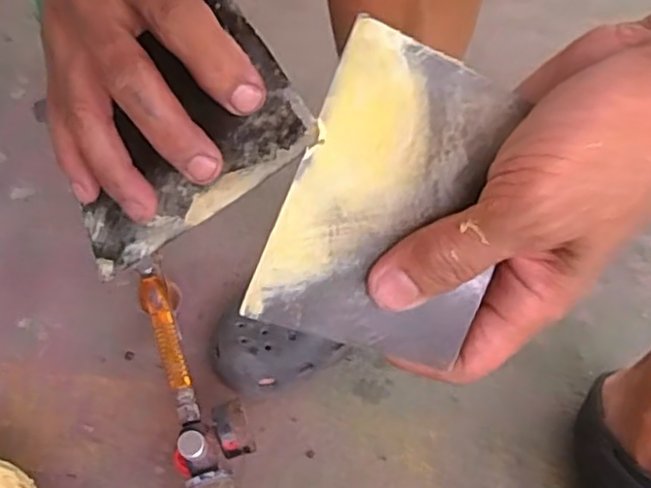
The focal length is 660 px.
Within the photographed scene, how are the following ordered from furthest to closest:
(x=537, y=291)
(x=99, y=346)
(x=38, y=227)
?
(x=38, y=227), (x=99, y=346), (x=537, y=291)

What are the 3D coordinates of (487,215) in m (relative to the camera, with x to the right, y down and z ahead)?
(0.052, -0.008, 0.233)

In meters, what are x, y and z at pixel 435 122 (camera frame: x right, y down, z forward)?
(0.038, -0.044, 0.261)

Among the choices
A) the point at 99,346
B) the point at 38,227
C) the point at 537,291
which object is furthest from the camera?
the point at 38,227

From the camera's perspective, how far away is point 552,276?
24.8 centimetres

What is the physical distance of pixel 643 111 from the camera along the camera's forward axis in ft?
0.730

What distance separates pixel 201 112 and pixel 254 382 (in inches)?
13.31

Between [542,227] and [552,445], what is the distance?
417 mm

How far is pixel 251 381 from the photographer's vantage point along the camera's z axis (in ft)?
1.866

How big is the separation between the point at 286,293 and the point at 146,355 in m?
0.384

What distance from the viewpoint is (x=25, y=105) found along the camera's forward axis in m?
0.941

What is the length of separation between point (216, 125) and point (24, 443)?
0.395 meters

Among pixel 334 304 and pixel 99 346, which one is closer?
pixel 334 304

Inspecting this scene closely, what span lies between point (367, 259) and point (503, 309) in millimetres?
54

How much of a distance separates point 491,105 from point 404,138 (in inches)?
1.28

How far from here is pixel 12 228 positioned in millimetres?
730

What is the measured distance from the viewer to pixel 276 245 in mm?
270

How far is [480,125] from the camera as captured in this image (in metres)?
0.261

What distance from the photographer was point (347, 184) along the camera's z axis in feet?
0.870

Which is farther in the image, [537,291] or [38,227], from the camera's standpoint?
[38,227]

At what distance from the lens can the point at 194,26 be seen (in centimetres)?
25.7

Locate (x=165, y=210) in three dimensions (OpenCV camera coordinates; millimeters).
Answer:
(-77, -16, 304)
